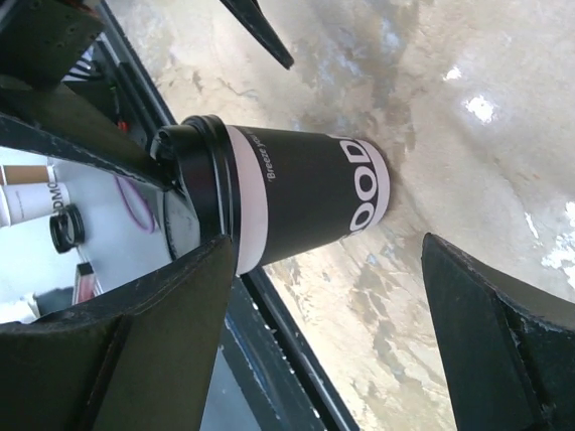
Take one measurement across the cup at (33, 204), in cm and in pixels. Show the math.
Physical size ≈ 7.1 cm
Opposite edges: (32, 184), (35, 218)
Apparent size = √((35 − 32)² + (218 − 184)²) = 34 px
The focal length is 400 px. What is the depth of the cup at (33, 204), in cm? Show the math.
Depth = focal length × physical size / apparent size = 400 × 7.1 / 34 = 83.5 cm
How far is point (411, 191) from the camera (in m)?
0.244
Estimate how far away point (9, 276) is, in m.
1.601
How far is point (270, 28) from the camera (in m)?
0.174
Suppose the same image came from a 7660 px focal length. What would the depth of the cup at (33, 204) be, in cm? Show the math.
Depth = focal length × physical size / apparent size = 7660 × 7.1 / 34 = 1599.6 cm
